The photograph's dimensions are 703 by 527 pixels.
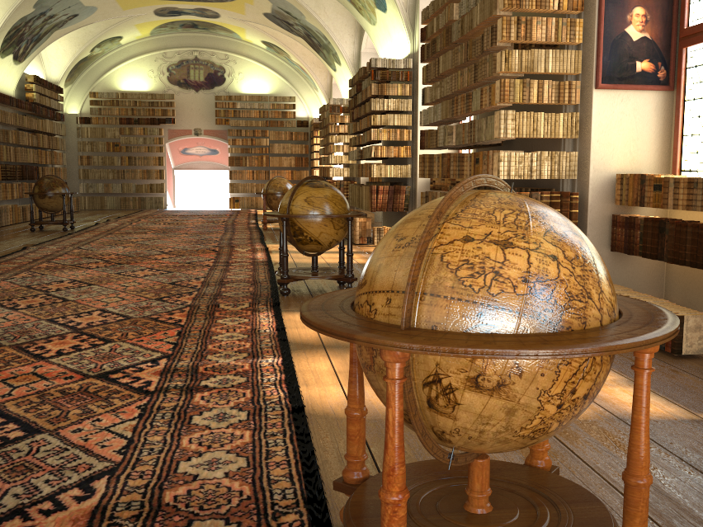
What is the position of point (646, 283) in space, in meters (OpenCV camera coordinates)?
(3.14, 0.21, 7.73)

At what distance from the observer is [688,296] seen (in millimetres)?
7331

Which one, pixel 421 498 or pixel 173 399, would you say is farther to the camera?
pixel 173 399

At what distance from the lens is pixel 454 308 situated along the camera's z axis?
2.14 m

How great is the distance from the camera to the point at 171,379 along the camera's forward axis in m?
5.10

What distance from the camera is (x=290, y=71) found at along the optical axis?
32032 millimetres

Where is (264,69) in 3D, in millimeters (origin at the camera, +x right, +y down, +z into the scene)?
(-3770, -8411, 31849)

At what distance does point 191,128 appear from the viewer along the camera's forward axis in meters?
31.7

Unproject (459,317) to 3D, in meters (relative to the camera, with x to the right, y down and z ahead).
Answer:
(0.32, 0.16, 2.14)

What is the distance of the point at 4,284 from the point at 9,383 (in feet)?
16.6

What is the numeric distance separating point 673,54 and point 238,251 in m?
8.51

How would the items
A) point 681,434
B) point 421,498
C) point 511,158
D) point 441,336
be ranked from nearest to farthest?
1. point 441,336
2. point 421,498
3. point 681,434
4. point 511,158

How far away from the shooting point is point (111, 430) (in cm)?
409

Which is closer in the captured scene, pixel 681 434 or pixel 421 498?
pixel 421 498

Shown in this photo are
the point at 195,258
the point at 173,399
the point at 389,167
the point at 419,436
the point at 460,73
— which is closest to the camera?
the point at 419,436

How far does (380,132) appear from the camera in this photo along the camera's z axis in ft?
49.3

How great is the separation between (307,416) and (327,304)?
6.52 feet

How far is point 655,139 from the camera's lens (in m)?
7.55

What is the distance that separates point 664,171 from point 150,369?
5.54m

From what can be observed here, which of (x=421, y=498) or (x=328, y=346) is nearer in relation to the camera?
(x=421, y=498)

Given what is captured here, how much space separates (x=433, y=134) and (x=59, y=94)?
2415 cm

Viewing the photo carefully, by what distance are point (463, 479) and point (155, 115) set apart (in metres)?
30.0

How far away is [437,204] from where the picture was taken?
7.94 ft
